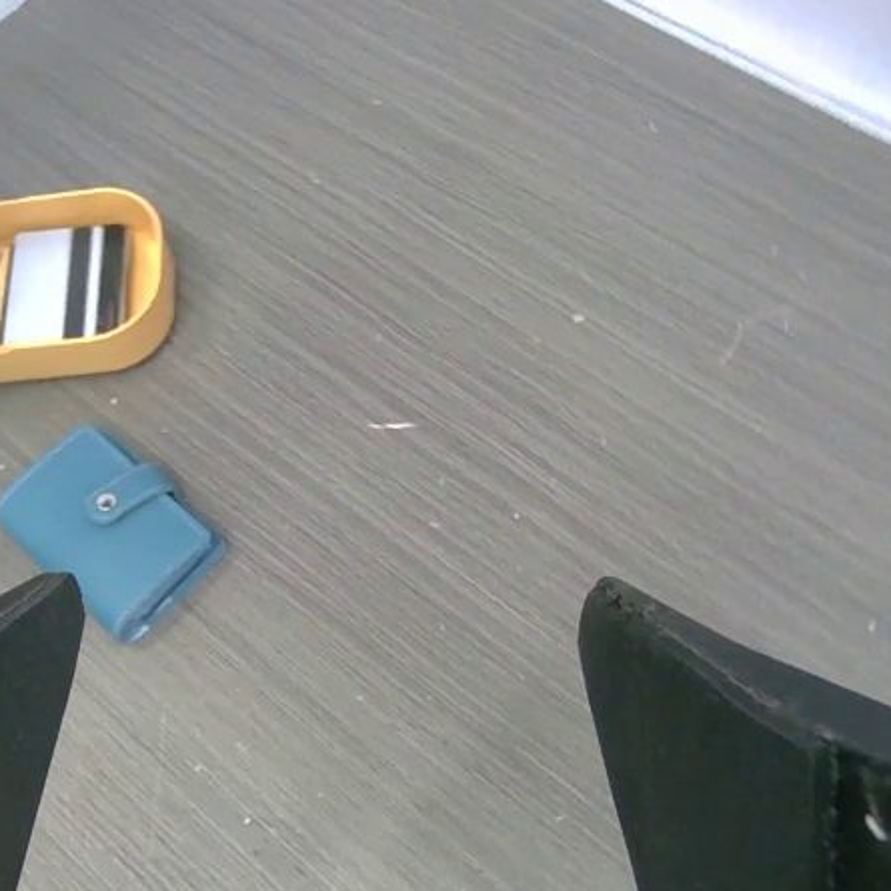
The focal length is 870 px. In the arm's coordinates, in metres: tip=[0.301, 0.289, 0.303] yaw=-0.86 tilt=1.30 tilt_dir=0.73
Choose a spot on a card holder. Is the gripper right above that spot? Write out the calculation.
Card holder: at (93, 515)
Where the gripper would land: (388, 777)
Error right in the image ≈ -0.145 m
Error up in the image ≈ 0.126 m
Image right, in the arm's axes = (cos(yaw), sin(yaw)) = (cos(-0.86), sin(-0.86)) = (0.652, -0.758)
Image up, in the arm's axes = (-sin(yaw), cos(yaw)) = (0.758, 0.652)
Move = error right · image right + error up · image up = -0.145 · (0.652, -0.758) + 0.126 · (0.758, 0.652) = (0.001, 0.192) m
Target = tip + move = (0.301, 0.289) + (0.001, 0.192) = (0.302, 0.481) m
Distance to move = √(0.001² + 0.192²) = 0.192 m
Lined up (within 0.02 m)? 0.192 ≥ 0.02, so no
